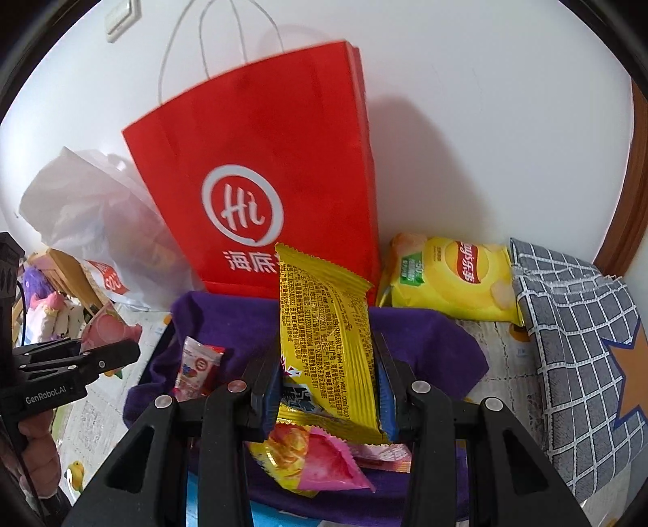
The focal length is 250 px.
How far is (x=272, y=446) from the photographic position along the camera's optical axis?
148 millimetres

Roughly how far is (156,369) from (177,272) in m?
0.14

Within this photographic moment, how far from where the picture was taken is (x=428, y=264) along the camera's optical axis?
27.0 cm

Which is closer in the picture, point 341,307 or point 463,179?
point 341,307

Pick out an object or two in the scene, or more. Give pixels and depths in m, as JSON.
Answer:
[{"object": "yellow snack packet", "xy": [324, 337], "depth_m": 0.093}]

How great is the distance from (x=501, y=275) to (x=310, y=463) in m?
0.28

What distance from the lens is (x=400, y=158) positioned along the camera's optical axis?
0.27 metres

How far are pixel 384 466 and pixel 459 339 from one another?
0.458ft

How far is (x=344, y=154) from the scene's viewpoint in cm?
15.3

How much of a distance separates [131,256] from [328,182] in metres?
0.28

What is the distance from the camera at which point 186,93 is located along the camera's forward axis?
12.9 cm

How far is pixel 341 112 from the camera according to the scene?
13.0cm

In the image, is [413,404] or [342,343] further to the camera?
[342,343]

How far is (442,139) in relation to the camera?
240 mm

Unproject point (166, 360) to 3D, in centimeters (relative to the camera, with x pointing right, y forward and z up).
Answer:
(-20.9, 25.9, -10.8)

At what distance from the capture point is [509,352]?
220 mm

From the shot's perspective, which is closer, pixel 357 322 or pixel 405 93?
pixel 357 322

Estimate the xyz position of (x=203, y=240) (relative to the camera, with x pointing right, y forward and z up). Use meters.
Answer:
(-0.139, 0.249, 0.039)
